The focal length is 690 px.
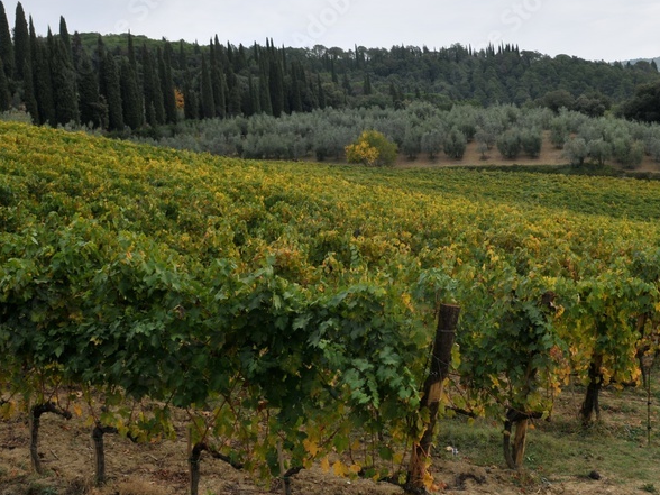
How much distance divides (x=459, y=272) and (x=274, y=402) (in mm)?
3620

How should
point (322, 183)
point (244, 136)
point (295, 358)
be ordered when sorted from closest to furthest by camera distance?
1. point (295, 358)
2. point (322, 183)
3. point (244, 136)

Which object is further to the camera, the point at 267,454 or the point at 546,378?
the point at 546,378

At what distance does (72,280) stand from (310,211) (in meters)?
10.3

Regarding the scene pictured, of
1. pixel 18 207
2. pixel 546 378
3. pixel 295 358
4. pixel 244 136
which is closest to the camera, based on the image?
pixel 295 358

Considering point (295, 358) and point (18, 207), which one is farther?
point (18, 207)

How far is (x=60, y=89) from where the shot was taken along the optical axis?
2456 inches

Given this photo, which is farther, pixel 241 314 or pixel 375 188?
pixel 375 188

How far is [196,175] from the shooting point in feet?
67.2

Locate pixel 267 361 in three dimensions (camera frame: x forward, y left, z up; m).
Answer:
(5.18, 0.44, -0.83)

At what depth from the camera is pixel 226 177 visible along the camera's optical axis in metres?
21.3

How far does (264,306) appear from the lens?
5169mm

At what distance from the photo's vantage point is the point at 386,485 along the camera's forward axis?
22.1ft

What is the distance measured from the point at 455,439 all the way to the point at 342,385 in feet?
11.6

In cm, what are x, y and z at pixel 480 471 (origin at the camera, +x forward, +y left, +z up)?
(707, -156, -231)

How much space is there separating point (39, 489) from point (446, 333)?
144 inches

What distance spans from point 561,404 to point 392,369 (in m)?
6.04

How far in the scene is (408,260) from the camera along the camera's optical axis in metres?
9.19

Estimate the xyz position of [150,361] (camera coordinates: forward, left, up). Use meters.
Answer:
(5.59, 1.35, -0.87)

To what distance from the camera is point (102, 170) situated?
18.5 m

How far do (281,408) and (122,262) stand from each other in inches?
73.8

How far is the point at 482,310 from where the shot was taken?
687cm

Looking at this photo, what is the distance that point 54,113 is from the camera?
204 feet
